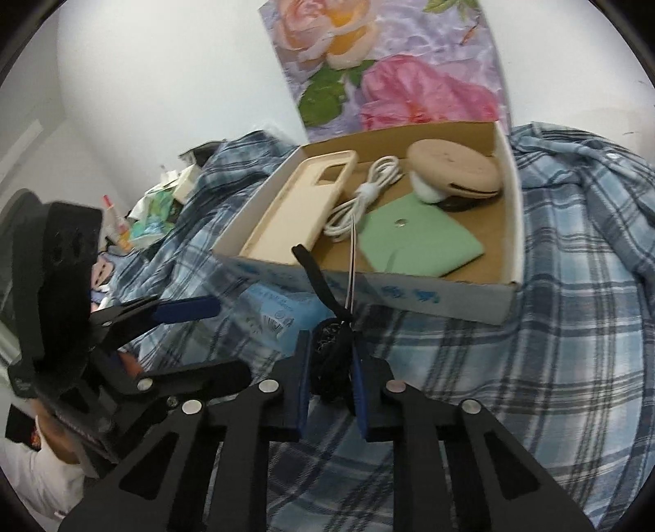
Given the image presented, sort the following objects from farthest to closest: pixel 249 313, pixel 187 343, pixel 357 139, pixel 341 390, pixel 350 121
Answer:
1. pixel 350 121
2. pixel 357 139
3. pixel 187 343
4. pixel 249 313
5. pixel 341 390

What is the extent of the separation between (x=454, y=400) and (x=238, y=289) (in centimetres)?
20.2

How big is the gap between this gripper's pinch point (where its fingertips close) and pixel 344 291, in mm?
34

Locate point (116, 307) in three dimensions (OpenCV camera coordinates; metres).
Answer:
(-0.169, 0.027, 0.150)

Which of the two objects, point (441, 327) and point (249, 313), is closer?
point (441, 327)

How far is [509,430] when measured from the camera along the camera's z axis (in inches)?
2.88

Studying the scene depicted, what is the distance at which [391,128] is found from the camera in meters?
0.220

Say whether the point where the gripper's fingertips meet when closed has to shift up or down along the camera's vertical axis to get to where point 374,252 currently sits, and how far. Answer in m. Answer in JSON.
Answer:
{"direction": "up", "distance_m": 0.052}

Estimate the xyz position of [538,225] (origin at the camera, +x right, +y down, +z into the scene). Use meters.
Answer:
(0.149, -0.034, 0.128)

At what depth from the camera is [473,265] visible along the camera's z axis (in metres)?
0.137

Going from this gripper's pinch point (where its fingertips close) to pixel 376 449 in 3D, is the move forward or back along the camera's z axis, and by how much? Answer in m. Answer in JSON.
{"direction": "back", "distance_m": 0.030}

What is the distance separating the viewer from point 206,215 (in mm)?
382

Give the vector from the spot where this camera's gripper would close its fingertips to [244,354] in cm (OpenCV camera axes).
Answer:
(-6.3, 2.4, 4.8)

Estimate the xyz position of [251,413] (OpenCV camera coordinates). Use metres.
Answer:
(-0.022, 0.041, 0.063)

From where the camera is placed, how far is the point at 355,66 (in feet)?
0.743

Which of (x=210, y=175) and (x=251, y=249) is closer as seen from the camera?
(x=251, y=249)

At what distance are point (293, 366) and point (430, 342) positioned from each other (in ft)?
0.251

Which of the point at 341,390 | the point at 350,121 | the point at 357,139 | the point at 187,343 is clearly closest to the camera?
the point at 341,390

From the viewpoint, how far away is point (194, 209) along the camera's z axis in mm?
360

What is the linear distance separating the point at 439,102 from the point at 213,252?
280mm

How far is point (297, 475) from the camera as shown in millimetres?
103

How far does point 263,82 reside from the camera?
348mm

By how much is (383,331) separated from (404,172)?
16.6 centimetres

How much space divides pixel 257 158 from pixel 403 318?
0.392 m

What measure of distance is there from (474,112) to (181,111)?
70.9 cm

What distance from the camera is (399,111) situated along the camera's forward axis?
240mm

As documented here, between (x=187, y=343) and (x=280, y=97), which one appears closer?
(x=187, y=343)
